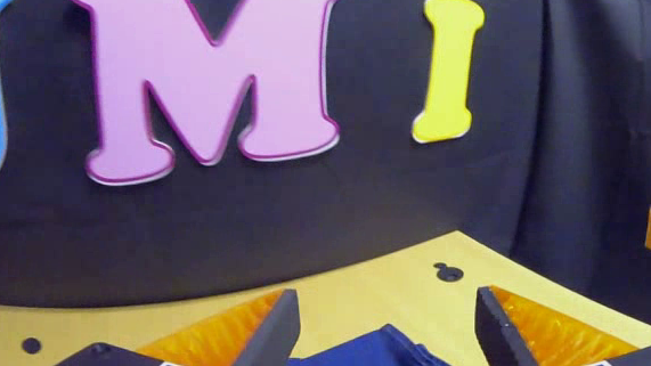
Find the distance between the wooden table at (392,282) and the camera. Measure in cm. 66.9 cm
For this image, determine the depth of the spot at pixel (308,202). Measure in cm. 59.5 cm
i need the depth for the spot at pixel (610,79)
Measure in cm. 64.4 cm
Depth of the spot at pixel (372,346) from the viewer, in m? 0.515 m
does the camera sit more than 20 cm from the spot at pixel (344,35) yes
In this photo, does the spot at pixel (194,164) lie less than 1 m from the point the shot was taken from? yes
